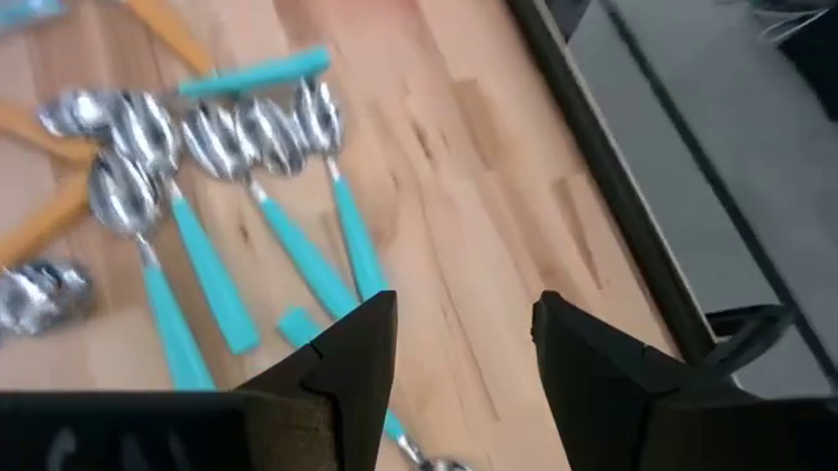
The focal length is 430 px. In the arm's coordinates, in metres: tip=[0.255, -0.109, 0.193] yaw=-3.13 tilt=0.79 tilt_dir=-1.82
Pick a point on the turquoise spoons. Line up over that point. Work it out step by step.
Turquoise spoons: at (296, 245)
Where the gripper would land: (364, 374)
Offset right in the picture ≈ -0.054 m
Offset up in the picture ≈ 0.086 m
Picture right, in the arm's axes = (cos(yaw), sin(yaw)) = (cos(-3.13), sin(-3.13)) = (-1.000, -0.012)
Picture up, in the arm's axes = (-sin(yaw), cos(yaw)) = (0.012, -1.000)
Move = offset right * picture right + offset up * picture up = -0.054 * (-1.000, -0.012) + 0.086 * (0.012, -1.000) = (0.055, -0.085) m
New position = tip + move = (0.255, -0.109) + (0.055, -0.085) = (0.310, -0.194) m
Length of the move = sqrt(0.055^2 + (-0.085)^2) = 0.101 m
Lined up already (within 0.02 m)? 0.101 >= 0.02, so no
